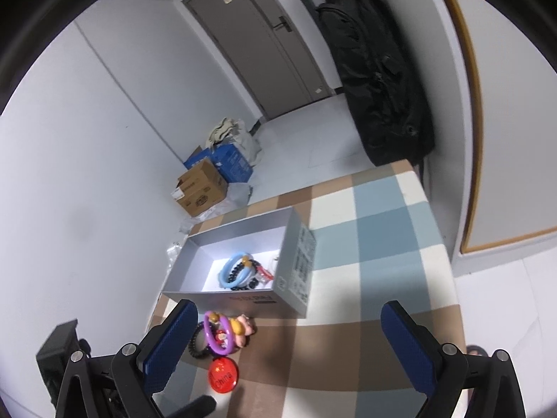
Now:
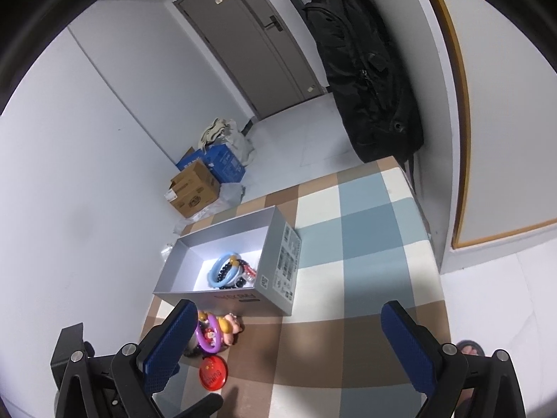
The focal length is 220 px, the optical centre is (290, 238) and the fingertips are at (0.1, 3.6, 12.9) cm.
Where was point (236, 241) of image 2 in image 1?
[247, 241]
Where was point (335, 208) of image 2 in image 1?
[350, 210]
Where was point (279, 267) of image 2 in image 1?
[295, 268]
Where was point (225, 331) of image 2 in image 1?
[237, 333]
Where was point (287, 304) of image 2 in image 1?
[302, 306]
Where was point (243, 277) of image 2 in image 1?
[256, 278]
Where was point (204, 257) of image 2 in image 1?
[214, 256]
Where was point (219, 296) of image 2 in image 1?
[234, 297]
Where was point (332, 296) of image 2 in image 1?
[348, 299]
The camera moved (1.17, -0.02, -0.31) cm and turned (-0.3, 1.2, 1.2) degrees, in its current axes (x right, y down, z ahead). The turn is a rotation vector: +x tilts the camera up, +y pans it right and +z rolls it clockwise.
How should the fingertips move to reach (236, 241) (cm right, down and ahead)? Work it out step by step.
In image 1: (247, 241)
Lens distortion: small
Corrected for the turn = (247, 241) rotated by (0.3, -1.2, -1.2) degrees = (242, 241)
Parallax in x = 242 − 236 = 6 px, too small to triangulate
Depth ≈ 28.8 cm
Right of the camera ≈ -7.3 cm
Down from the camera ≈ 0.5 cm
Offset = (right, down, depth) − fingertips = (-7.3, 0.5, 28.8) − (0.1, 3.6, 12.9) = (-7.4, -3.1, 15.9) cm
Is that point where the fingertips would close? no
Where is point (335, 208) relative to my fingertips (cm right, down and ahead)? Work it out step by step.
In image 1: (350, 210)
Lens distortion: small
Corrected for the turn = (350, 210) rotated by (0.3, -1.2, -1.2) degrees = (345, 208)
Parallax in x = 345 − 335 = 10 px
Pixels from centre = 345 − 290 = 55 px
Depth = (focal length × move right − pixels from centre × move ahead) ÷ parallax = (220 × 1.17 − 55 × (-0.31)) ÷ 10 = (257.4 − (-17.05)) ÷ 10 = 274.45 ÷ 10 = 27.4 cm
Right of the camera ≈ 5.8 cm
Down from the camera ≈ -3.8 cm
Offset = (right, down, depth) − fingertips = (5.8, -3.8, 27.4) − (0.1, 3.6, 12.9) = (5.7, -7.4, 14.5) cm
Is that point where the fingertips would close? no
